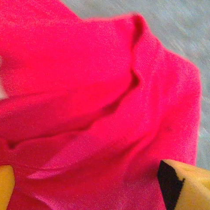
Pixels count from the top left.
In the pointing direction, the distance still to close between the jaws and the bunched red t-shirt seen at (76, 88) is 0.034 meters.
